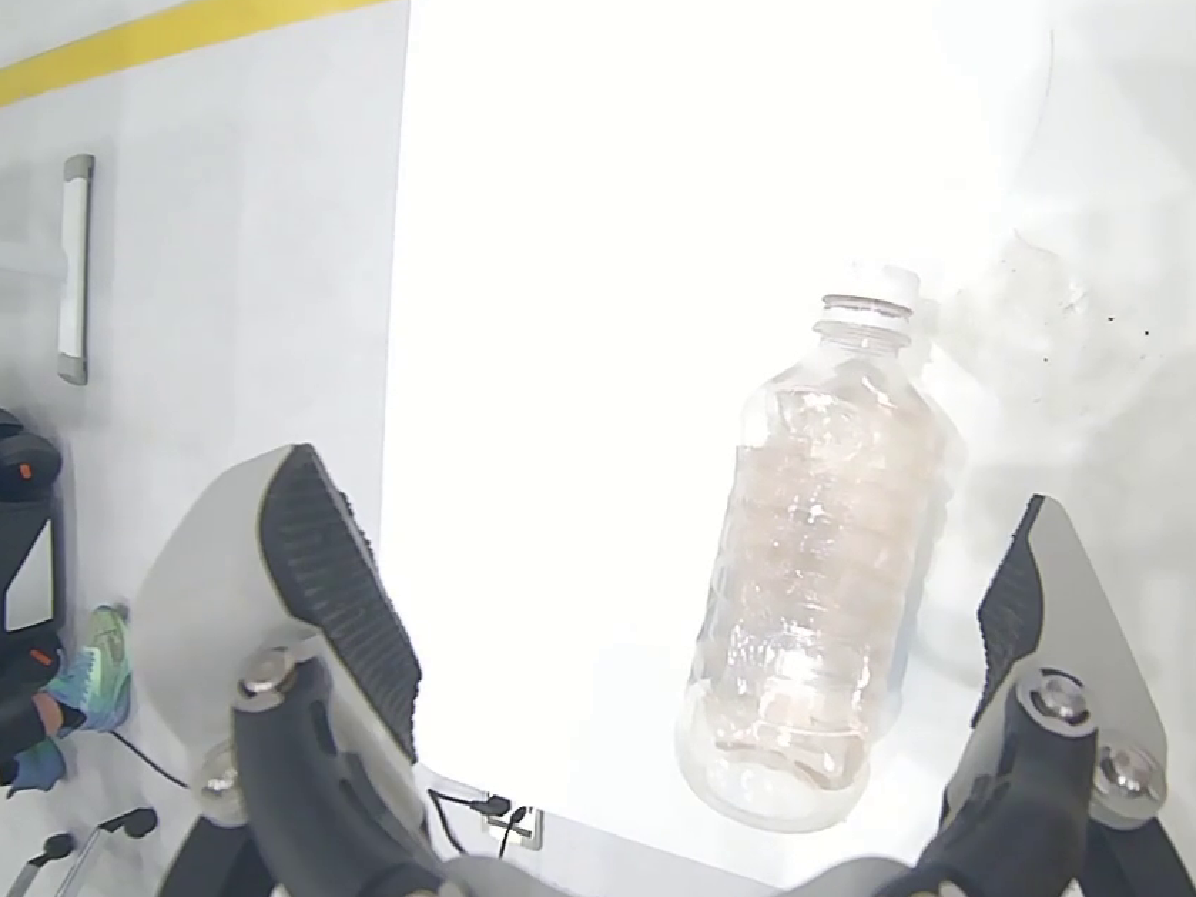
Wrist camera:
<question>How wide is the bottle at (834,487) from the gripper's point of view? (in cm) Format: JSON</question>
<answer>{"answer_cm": 6.3}</answer>
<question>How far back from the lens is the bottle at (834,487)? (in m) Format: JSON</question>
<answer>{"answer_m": 0.211}</answer>
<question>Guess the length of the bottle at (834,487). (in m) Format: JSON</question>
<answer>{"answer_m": 0.180}</answer>
